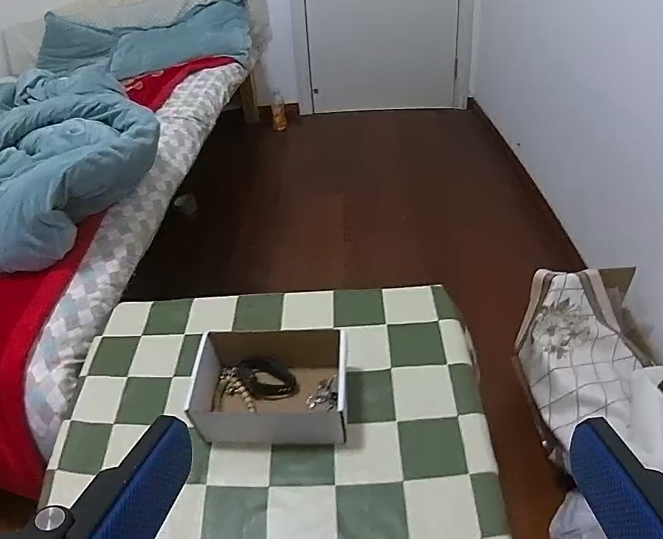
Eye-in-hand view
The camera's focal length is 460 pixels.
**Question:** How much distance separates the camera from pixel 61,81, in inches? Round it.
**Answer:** 53 in, roughly.

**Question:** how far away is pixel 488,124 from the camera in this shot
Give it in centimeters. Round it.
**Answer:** The depth is 215 cm.

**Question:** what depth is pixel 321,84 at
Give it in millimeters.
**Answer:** 2383 mm.

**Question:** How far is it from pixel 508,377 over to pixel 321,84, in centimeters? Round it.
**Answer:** About 190 cm.

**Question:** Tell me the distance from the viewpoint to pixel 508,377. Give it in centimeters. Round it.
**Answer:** Its depth is about 109 cm.

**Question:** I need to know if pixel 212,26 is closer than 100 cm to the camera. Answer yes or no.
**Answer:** no

